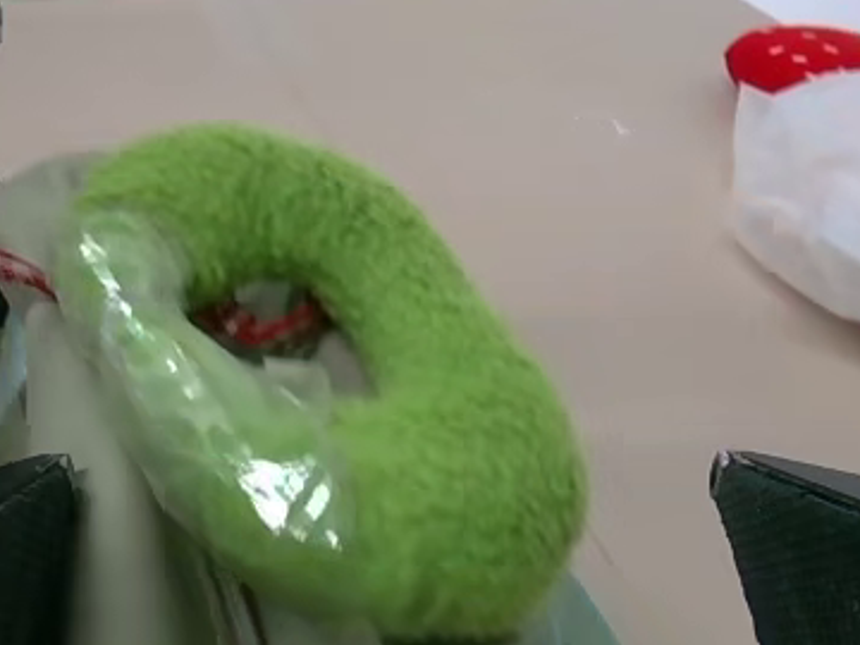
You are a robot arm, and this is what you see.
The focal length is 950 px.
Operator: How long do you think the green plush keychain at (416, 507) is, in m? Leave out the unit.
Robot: 0.070
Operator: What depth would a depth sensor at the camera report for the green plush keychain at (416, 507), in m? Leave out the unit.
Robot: 0.091
